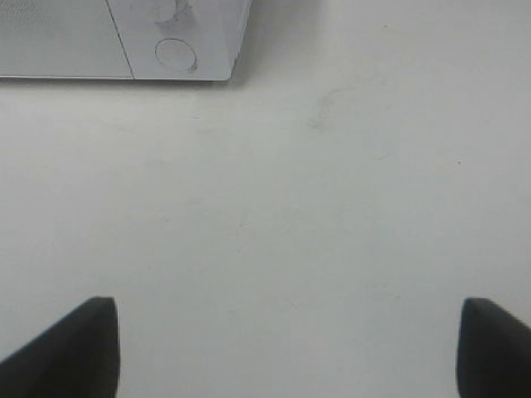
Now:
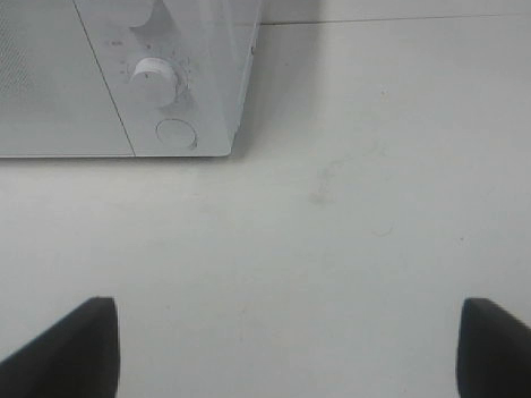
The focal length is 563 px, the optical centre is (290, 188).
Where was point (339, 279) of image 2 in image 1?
[335, 199]
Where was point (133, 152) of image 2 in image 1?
[132, 74]
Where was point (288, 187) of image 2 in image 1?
[287, 114]
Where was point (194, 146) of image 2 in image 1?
[193, 69]
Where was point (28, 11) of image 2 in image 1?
out of view
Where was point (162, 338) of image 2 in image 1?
[159, 249]
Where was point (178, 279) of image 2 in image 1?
[175, 196]
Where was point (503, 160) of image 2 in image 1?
[503, 92]
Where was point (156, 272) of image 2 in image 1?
[154, 189]
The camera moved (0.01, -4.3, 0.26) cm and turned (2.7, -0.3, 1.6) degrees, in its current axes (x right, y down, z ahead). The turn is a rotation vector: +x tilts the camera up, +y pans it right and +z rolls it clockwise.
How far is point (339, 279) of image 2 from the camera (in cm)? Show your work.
In image 1: (335, 199)
Lens distortion: small
Without the rotation = (335, 199) rotated by (-2.7, 0.3, -1.6) degrees = (339, 224)
Parallax in y = 224 - 279 = -55 px
Pixels from centre = 224 - 188 = 36 px
Depth = (focal length * move down - pixels from centre * move ahead) / parallax = (563 * (-4.3) - 36 * 0.26) / (-55) = (-2420.9 - 9.36) / (-55) = -2430.26 / (-55) = 44.2 cm
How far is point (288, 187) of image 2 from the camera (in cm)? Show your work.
In image 1: (287, 114)
Lens distortion: small
Without the rotation = (287, 114) rotated by (-2.7, 0.3, -1.6) degrees = (288, 141)
Parallax in y = 141 - 187 = -46 px
Pixels from centre = 141 - 188 = -47 px
Depth = (focal length * move down - pixels from centre * move ahead) / parallax = (563 * (-4.3) - (-47) * 0.26) / (-46) = (-2420.9 - (-12.22)) / (-46) = -2408.68 / (-46) = 52.4 cm
